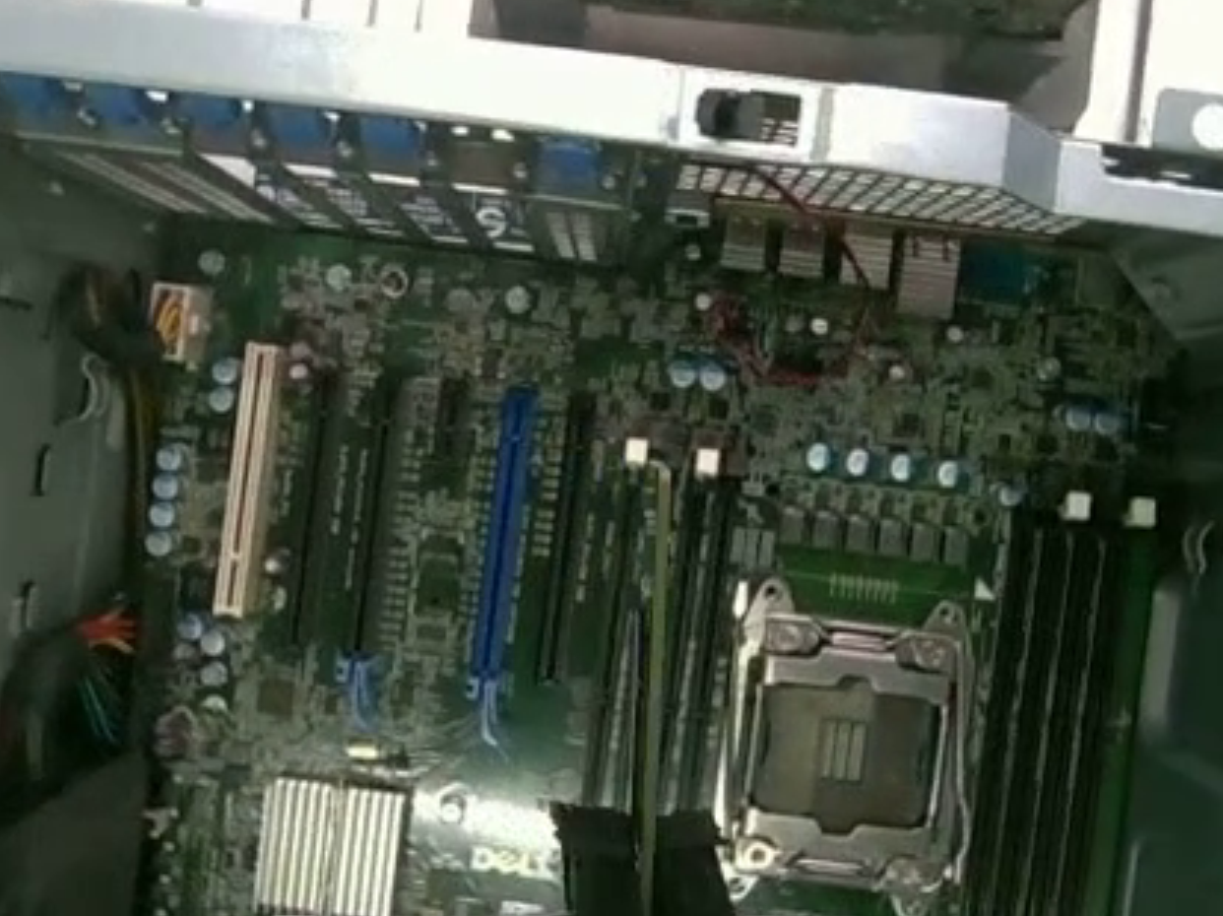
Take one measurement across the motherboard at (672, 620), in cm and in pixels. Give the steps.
Actual size ≈ 31.4 cm
Opposite edges: (155, 623), (1142, 618)
Apparent size = √((1142 - 155)² + (623 - 618)²) = 987 px
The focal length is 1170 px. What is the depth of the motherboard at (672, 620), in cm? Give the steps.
Depth = focal length × actual size / apparent size = 1170 × 31.4 / 987 = 37.2 cm
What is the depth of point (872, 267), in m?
0.344
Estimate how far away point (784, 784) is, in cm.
36.9
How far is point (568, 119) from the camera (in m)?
0.225
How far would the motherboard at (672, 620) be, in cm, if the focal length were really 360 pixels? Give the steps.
Depth = focal length × actual size / apparent size = 360 × 31.4 / 987 = 11.5 cm
